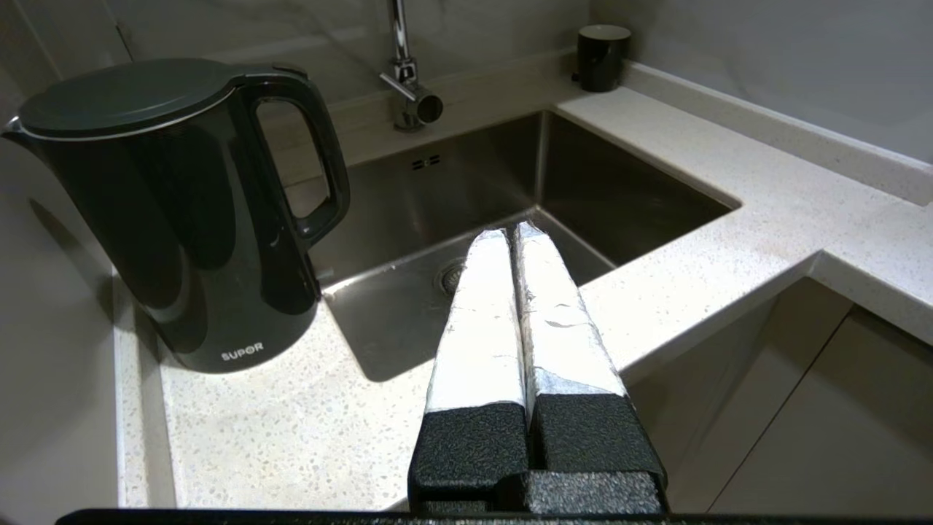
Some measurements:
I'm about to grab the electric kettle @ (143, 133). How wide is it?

7.6 inches

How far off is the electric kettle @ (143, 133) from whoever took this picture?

11.2 inches

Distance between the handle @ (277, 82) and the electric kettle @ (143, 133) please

3.9 inches

